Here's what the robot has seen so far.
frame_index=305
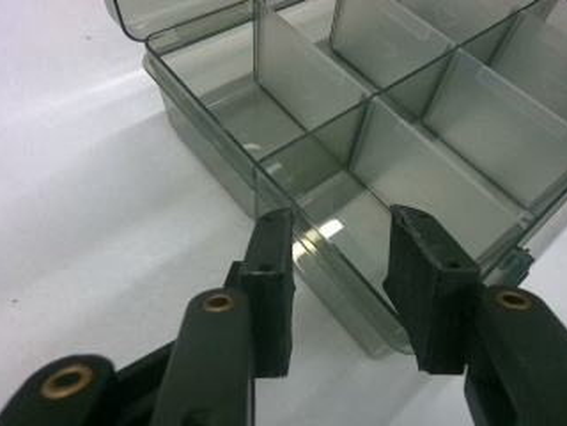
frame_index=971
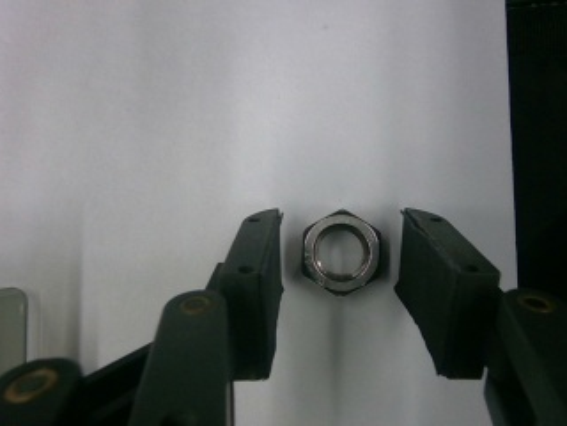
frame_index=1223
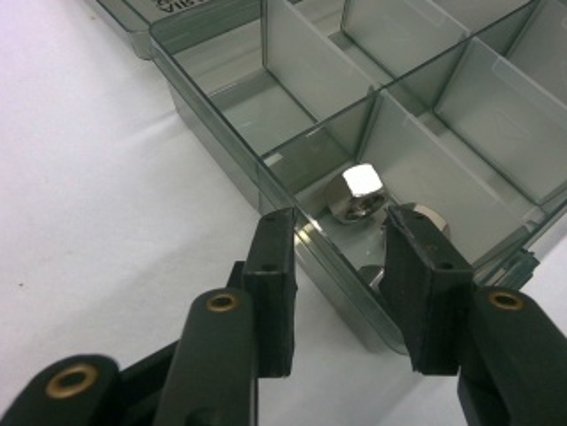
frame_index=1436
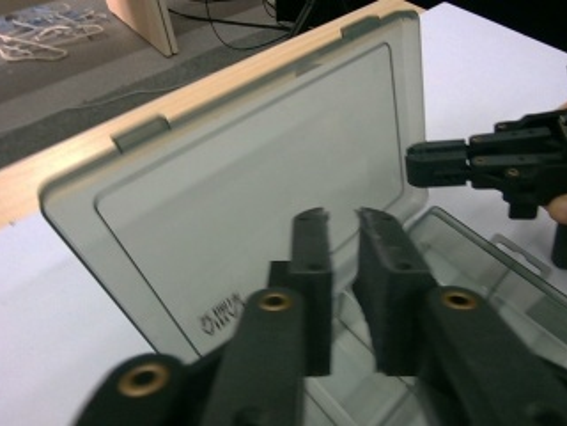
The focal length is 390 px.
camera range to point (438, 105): 407 millimetres
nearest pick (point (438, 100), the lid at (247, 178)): the lid at (247, 178)
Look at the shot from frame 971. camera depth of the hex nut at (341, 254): 110 millimetres
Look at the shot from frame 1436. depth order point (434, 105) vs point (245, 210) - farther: point (434, 105)
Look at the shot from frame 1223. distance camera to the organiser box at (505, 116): 144 millimetres
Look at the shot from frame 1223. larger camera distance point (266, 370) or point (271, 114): point (271, 114)
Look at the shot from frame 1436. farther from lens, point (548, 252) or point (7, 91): point (7, 91)
